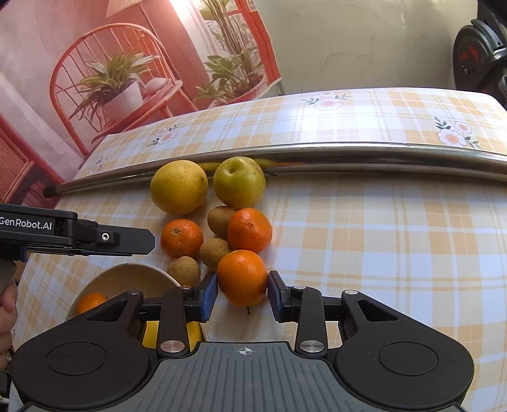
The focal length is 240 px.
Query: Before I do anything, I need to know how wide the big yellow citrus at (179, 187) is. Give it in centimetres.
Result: Probably around 6.0 cm.
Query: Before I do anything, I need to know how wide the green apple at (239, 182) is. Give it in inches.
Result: Approximately 1.8 in.
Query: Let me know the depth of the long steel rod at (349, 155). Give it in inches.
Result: 7.3 in, roughly.
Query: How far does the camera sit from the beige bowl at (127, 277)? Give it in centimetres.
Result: Roughly 20.3 cm from the viewpoint.
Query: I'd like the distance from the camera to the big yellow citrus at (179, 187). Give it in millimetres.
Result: Estimated at 212 mm.
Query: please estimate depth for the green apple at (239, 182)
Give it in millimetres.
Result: That's 193 mm.
